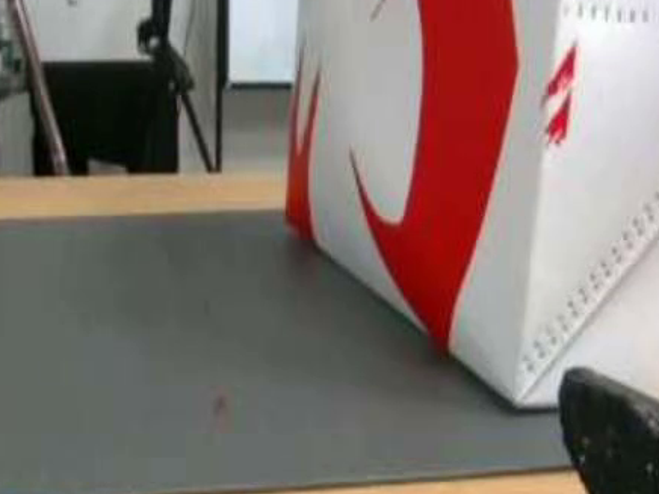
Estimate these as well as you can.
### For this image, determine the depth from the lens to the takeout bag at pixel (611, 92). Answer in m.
around 0.242 metres

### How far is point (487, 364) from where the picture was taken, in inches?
around 10.3 inches

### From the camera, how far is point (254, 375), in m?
around 0.272 metres

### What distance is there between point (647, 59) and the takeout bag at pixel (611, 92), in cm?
around 1.4 centimetres

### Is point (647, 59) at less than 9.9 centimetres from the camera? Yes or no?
no

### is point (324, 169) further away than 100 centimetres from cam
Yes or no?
no

